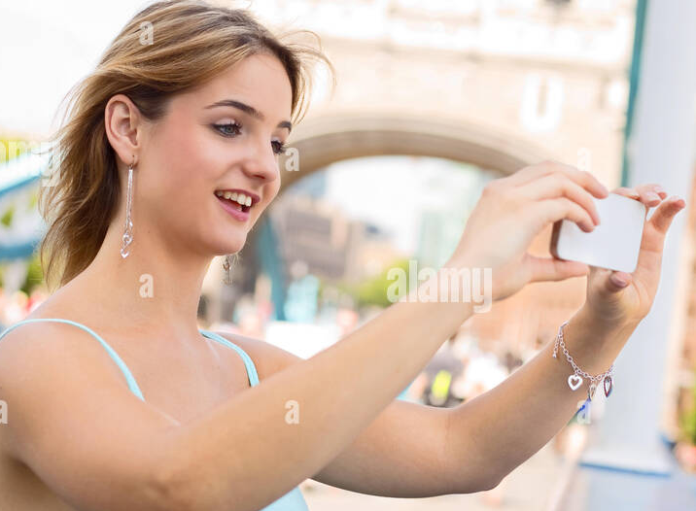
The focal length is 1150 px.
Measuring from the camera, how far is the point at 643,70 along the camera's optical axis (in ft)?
18.0

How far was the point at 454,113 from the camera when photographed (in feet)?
87.3

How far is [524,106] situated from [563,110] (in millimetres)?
1043

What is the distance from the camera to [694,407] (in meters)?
34.5

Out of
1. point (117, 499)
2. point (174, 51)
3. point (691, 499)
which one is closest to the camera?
point (117, 499)

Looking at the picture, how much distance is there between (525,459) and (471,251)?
0.59 metres

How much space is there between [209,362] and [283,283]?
5122 centimetres

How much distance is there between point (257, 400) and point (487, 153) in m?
26.3

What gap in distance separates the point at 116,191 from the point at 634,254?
0.67m

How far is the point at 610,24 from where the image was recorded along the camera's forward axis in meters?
27.3

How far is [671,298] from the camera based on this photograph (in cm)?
554

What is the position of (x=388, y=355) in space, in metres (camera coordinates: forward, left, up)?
(1.00, -0.03, -0.09)

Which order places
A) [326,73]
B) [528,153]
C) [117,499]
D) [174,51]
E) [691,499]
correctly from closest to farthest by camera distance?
[117,499], [174,51], [326,73], [691,499], [528,153]

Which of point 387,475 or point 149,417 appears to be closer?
point 149,417

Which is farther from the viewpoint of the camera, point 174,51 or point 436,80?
point 436,80

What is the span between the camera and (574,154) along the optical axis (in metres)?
26.4

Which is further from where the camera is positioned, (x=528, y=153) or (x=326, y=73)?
(x=528, y=153)

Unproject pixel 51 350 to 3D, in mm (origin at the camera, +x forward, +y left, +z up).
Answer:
(1181, 297, -96)

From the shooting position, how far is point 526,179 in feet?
3.68

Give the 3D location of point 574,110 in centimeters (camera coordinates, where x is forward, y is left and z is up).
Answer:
(2712, -535, 343)

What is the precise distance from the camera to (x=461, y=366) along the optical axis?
1367cm

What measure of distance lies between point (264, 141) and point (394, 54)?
26511 millimetres

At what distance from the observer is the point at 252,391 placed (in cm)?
98
